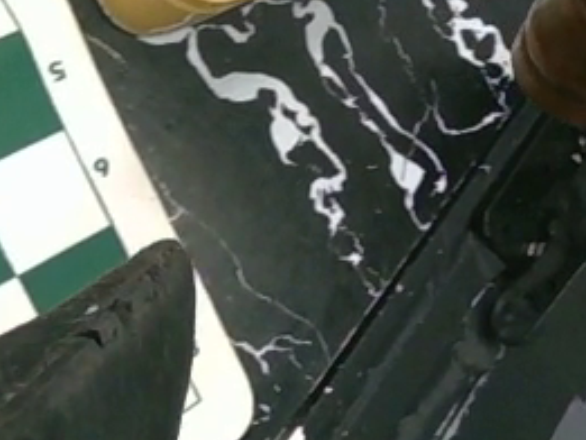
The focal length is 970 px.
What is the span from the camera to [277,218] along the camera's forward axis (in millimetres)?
391

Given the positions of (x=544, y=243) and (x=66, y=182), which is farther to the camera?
(x=544, y=243)

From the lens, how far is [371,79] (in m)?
0.414

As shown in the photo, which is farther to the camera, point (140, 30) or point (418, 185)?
point (418, 185)

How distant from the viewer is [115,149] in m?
0.355

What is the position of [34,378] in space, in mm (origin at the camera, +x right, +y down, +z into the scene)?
(-24, 15, 95)

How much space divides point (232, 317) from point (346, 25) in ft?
0.427

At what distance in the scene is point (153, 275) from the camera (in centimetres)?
13.0

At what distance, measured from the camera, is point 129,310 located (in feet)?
0.384

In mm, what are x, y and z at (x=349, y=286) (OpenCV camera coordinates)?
(24, 27, 407)

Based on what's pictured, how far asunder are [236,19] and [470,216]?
0.468 ft

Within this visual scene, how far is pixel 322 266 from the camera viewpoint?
400mm

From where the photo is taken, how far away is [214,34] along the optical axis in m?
0.377

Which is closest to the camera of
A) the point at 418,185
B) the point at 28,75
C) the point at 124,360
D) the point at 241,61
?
the point at 124,360

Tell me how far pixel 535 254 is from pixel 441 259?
48mm

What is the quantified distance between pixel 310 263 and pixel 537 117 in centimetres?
14.5

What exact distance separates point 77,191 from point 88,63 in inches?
1.78

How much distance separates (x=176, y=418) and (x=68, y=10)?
0.769 ft

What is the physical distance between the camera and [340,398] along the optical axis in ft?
1.335

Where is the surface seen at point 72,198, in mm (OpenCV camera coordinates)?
(-75, -8, 347)

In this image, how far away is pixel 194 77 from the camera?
37.2 centimetres

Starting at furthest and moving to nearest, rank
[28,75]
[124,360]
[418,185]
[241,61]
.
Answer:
1. [418,185]
2. [241,61]
3. [28,75]
4. [124,360]

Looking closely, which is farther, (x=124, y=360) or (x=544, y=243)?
(x=544, y=243)
